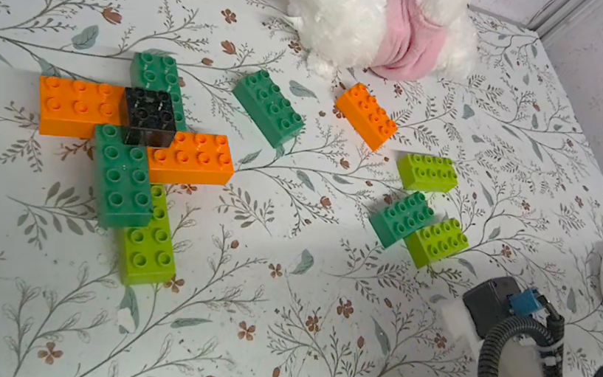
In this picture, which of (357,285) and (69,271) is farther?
(357,285)

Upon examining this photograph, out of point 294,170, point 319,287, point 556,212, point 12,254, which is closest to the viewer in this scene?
point 12,254

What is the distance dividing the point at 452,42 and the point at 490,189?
0.570 ft

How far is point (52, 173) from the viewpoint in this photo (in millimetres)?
358

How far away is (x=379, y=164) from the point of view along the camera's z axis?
0.518 m

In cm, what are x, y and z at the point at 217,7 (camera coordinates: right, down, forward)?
(-8.3, -16.9, 50.8)

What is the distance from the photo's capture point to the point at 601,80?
813 mm

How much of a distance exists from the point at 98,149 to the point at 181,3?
20.5 cm

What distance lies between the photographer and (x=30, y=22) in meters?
0.402

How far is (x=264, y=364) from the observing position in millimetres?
362

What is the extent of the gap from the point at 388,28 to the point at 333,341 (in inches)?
11.28

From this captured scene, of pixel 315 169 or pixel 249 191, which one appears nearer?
pixel 249 191

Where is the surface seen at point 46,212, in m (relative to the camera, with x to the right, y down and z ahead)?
(-0.171, 0.016, 0.343)

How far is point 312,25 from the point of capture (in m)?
0.500

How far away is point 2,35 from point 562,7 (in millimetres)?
828

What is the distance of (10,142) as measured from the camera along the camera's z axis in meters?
0.354

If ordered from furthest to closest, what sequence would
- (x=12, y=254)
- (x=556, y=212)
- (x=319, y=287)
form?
1. (x=556, y=212)
2. (x=319, y=287)
3. (x=12, y=254)

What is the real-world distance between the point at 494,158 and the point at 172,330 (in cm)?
45.7

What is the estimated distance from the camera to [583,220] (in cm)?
65.7

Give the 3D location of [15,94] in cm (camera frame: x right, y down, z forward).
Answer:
(-20.5, -6.3, 37.1)

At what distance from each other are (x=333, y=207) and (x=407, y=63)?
17.9cm

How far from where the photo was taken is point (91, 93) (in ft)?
1.170

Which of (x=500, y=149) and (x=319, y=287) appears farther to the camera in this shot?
(x=500, y=149)
